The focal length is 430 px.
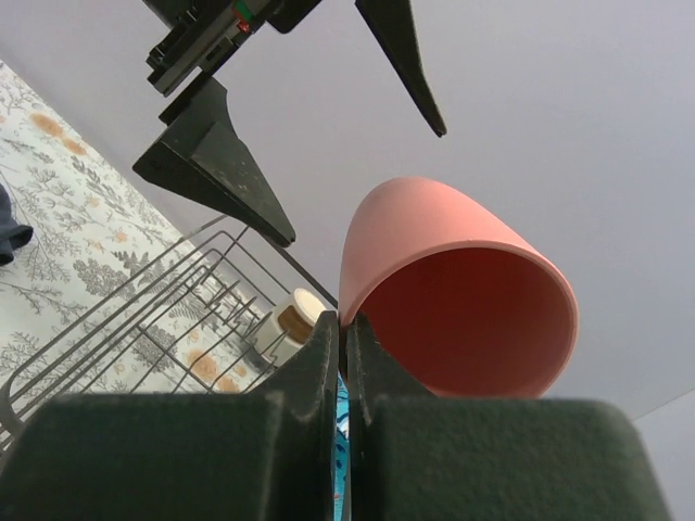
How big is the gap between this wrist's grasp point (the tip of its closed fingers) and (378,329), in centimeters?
3.5

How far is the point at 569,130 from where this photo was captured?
56.1cm

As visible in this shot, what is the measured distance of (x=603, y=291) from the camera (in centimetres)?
63.0

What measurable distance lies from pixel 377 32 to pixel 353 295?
0.336ft

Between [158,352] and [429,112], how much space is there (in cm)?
40.1

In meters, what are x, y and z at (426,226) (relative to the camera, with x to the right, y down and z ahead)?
(0.024, -0.012, 0.133)

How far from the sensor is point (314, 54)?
1.828 feet

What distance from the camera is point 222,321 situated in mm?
573

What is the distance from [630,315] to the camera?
0.64 m

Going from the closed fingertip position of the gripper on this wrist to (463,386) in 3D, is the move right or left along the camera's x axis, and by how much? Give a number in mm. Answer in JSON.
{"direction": "right", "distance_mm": 45}

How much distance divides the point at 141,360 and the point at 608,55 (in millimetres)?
656

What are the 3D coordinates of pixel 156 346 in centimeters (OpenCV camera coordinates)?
(-20.7, 8.9, 46.1)

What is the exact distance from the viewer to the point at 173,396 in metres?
0.04

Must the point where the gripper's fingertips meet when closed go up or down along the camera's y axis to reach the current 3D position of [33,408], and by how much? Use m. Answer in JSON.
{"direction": "down", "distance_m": 0.092}

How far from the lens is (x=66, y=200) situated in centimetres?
50.0

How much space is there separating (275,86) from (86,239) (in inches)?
12.07

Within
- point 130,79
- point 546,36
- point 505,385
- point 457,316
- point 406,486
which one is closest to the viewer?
point 406,486

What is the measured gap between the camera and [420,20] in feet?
1.75

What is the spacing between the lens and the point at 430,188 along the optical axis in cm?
17.2

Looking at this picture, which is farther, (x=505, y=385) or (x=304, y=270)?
(x=304, y=270)

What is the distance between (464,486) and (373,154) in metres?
0.59

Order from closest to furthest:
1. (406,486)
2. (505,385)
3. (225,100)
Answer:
1. (406,486)
2. (505,385)
3. (225,100)

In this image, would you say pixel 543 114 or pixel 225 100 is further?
pixel 543 114

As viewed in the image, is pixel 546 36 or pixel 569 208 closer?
pixel 546 36

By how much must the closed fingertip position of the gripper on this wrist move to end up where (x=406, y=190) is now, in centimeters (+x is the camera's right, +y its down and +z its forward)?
(2.6, -5.0, 2.7)

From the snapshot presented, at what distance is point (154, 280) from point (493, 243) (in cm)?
46.4

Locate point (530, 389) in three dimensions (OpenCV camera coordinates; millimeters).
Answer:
(64, 43, 148)
